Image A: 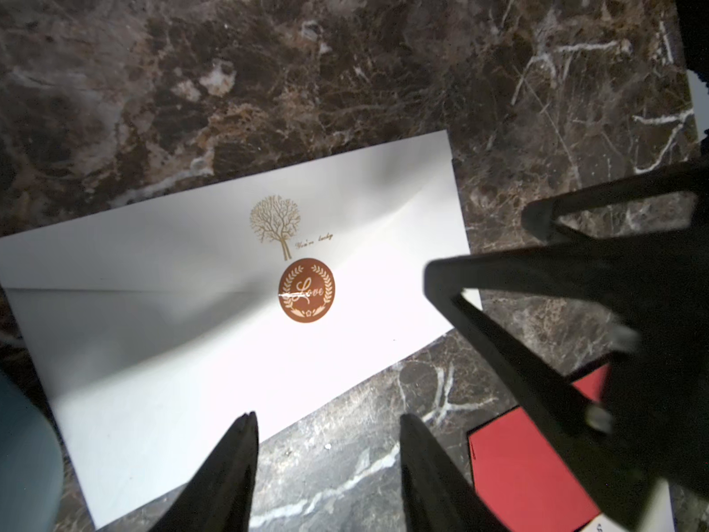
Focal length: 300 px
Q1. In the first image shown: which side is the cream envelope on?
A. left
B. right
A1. A. left

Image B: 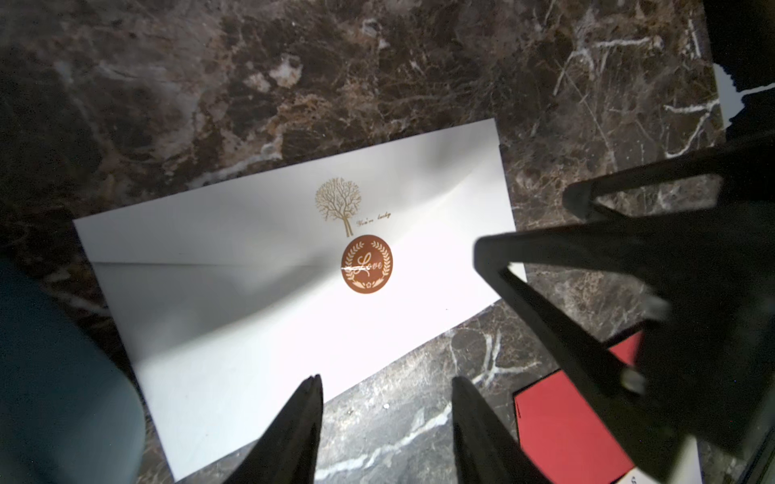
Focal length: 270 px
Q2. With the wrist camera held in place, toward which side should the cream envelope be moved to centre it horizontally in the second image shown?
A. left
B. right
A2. B. right

